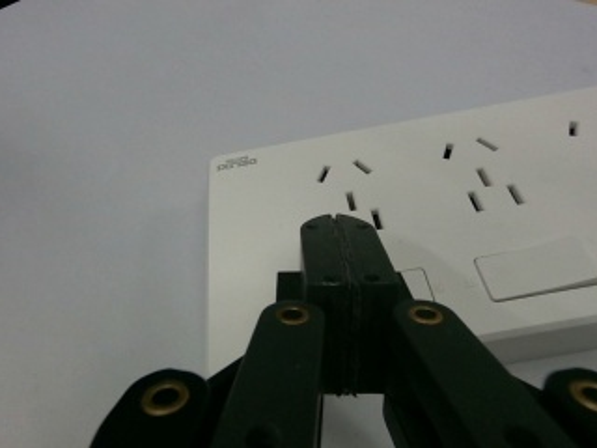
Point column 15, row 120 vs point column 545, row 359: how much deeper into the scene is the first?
about 12.7 centimeters

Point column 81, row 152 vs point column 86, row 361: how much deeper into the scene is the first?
about 6.8 centimeters

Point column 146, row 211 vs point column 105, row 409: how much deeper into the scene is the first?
about 4.9 centimeters

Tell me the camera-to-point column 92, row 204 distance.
about 18.3 centimeters

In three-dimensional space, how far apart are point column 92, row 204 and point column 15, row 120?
about 9.9 centimeters

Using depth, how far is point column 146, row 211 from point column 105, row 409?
about 8.1 centimeters

